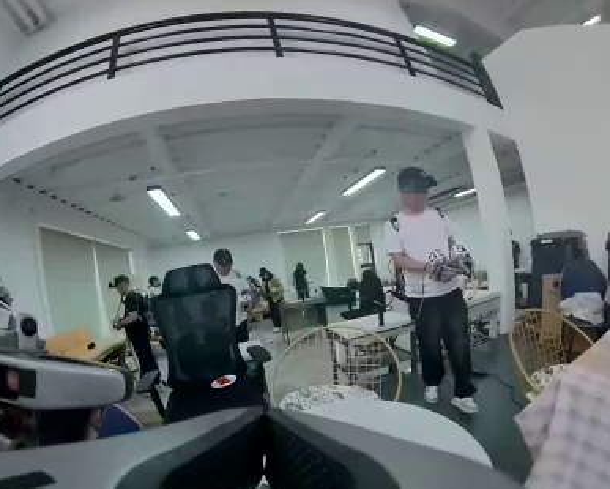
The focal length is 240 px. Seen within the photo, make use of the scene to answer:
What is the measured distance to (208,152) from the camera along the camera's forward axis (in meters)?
2.788

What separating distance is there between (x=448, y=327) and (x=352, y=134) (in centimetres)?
256.5

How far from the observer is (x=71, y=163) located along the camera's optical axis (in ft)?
6.413

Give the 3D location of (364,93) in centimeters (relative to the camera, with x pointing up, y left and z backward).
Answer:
(135.0, -55.1, -204.1)

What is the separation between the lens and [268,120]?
2.472 m

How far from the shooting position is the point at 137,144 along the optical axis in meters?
2.171

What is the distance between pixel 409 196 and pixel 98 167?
3263 mm

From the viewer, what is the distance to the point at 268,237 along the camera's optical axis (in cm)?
501.7

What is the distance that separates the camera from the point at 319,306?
4197 millimetres

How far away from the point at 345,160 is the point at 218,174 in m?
1.869

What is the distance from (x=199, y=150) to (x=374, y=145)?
7.813 feet

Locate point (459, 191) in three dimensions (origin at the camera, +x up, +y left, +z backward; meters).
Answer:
(1.341, -3.629, -5.333)

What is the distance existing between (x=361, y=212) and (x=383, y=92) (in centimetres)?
346.7

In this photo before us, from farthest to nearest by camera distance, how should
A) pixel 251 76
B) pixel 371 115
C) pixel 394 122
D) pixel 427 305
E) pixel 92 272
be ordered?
pixel 92 272
pixel 394 122
pixel 371 115
pixel 251 76
pixel 427 305

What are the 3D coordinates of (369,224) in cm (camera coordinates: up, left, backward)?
(47.3, -148.9, -557.7)

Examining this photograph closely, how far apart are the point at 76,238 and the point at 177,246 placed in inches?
78.80

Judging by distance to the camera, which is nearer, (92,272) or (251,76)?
(251,76)

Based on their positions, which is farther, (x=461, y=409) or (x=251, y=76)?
(x=251, y=76)

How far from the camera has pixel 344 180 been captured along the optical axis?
4606 millimetres

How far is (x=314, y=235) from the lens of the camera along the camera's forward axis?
17.003 ft

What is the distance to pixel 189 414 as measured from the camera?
0.839m

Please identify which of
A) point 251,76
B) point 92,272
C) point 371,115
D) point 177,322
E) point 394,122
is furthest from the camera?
point 92,272

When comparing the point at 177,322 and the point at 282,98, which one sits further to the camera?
the point at 282,98
